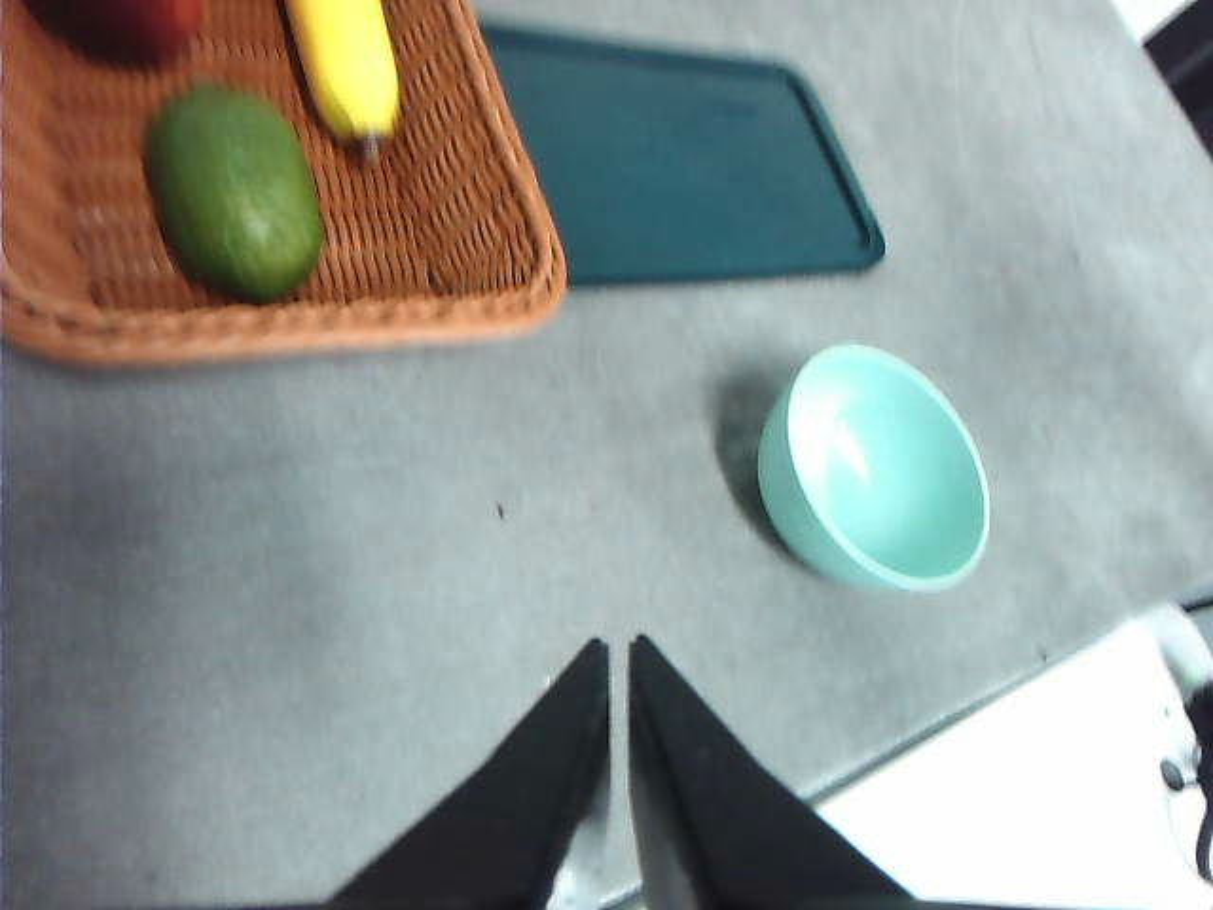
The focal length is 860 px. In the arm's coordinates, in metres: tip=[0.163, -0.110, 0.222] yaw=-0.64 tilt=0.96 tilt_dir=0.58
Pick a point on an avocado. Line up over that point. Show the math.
Avocado: pixel (237, 192)
Spot straight below the gripper: (354, 828)
Offset right in the picture: about -0.079 m
Offset up in the picture: about 0.185 m
Picture right, in the arm's axes = (cos(yaw), sin(yaw)) = (cos(-0.64), sin(-0.64)) = (0.802, -0.597)
Picture up, in the arm's axes = (-sin(yaw), cos(yaw)) = (0.597, 0.802)
Move = offset right * picture right + offset up * picture up = -0.079 * (0.802, -0.597) + 0.185 * (0.597, 0.802) = (0.047, 0.196) m
Target = tip + move = (0.163, -0.110) + (0.047, 0.196) = (0.210, 0.086) m
Length of the move = sqrt(0.047^2 + 0.196^2) = 0.202 m
Lined up already (within 0.02 m)? 0.202 >= 0.02, so no
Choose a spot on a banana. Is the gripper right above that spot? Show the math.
Banana: pixel (347, 67)
Spot straight below the gripper: (354, 828)
Offset right in the picture: about -0.055 m
Offset up in the picture: about 0.276 m
Picture right, in the arm's axes = (cos(yaw), sin(yaw)) = (cos(-0.64), sin(-0.64)) = (0.802, -0.597)
Picture up, in the arm's axes = (-sin(yaw), cos(yaw)) = (0.597, 0.802)
Move = offset right * picture right + offset up * picture up = -0.055 * (0.802, -0.597) + 0.276 * (0.597, 0.802) = (0.121, 0.254) m
Target = tip + move = (0.163, -0.110) + (0.121, 0.254) = (0.284, 0.144) m
Length of the move = sqrt(0.121^2 + 0.254^2) = 0.281 m
Lined up (within 0.02 m)? 0.281 >= 0.02, so no
